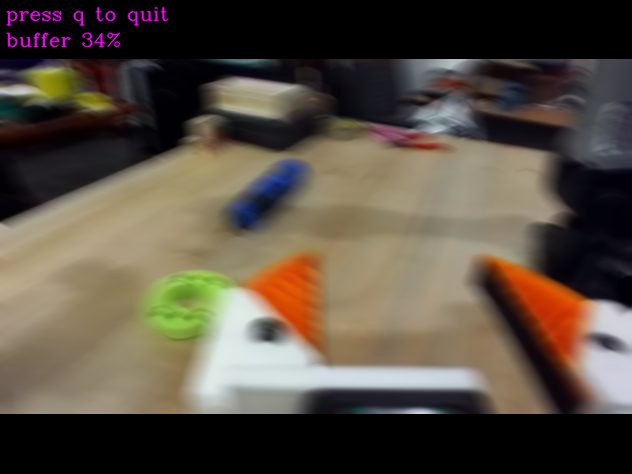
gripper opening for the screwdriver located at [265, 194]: 2.0 inches
